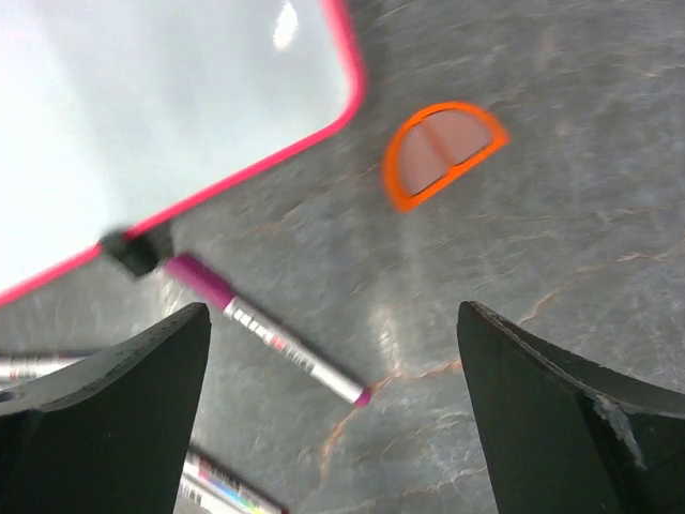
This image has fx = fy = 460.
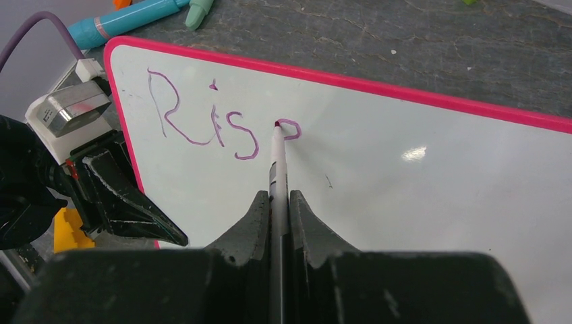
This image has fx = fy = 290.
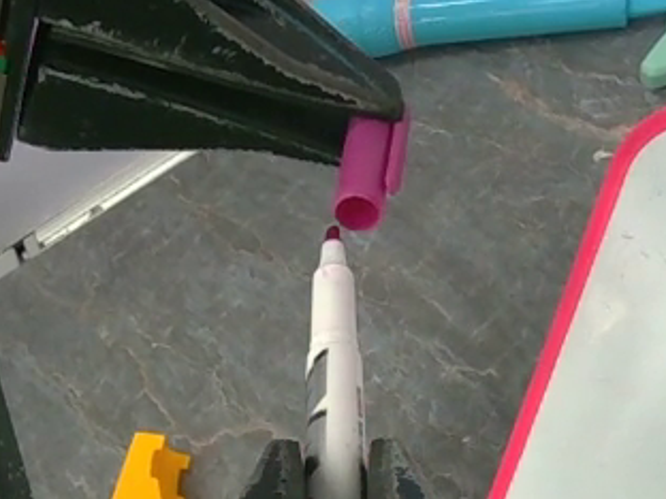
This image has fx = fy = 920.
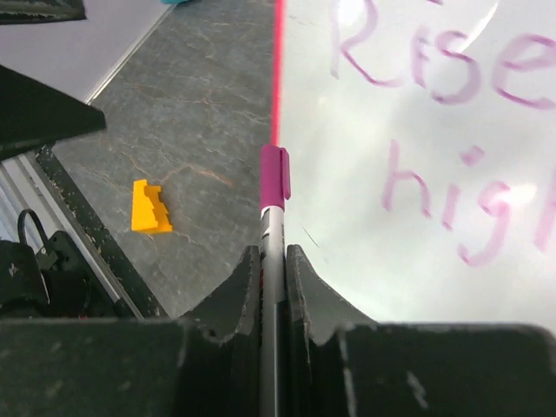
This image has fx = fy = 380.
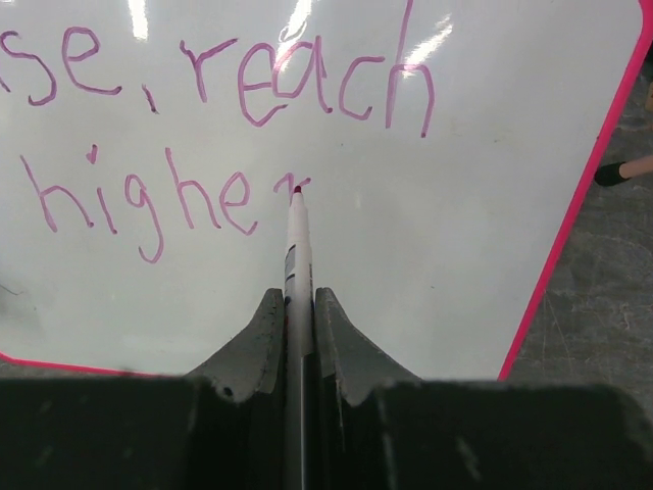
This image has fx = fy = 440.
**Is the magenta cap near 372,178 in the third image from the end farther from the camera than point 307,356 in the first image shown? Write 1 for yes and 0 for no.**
0

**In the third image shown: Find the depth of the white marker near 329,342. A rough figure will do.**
Roughly 16 centimetres.

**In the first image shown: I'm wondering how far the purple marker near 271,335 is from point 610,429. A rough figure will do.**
Roughly 22 centimetres.

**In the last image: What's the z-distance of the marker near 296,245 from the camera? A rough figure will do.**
Roughly 16 centimetres.

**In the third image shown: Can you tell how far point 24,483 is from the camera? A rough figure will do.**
Roughly 54 centimetres.

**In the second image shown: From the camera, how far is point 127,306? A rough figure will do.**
Roughly 3 centimetres.

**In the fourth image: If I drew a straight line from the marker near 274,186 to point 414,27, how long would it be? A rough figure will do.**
Roughly 12 centimetres.

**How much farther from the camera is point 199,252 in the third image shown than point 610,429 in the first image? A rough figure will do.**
52 centimetres.

